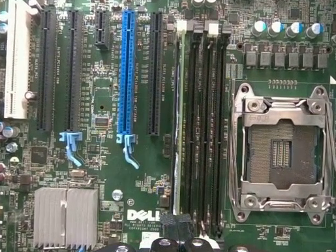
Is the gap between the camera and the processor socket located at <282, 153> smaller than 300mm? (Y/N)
Y.
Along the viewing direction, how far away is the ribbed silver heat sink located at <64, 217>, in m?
0.186m.
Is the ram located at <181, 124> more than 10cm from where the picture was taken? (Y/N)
Y.
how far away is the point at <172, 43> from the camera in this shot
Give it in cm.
19.4cm.
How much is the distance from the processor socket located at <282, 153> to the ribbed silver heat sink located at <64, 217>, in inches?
6.6in.
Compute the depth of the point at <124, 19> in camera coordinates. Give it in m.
0.186m.
